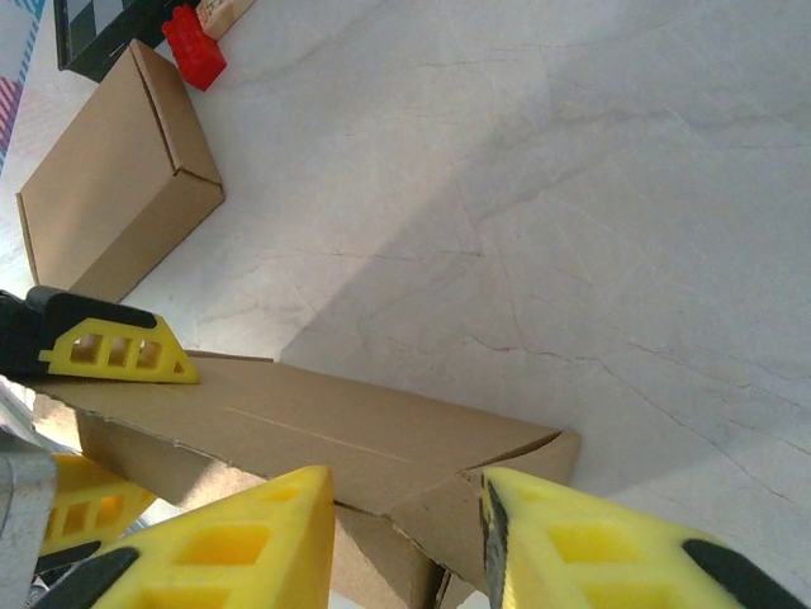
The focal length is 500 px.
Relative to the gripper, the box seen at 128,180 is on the left.
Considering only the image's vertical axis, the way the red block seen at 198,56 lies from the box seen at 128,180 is up.
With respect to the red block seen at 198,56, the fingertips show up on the right side of the frame.
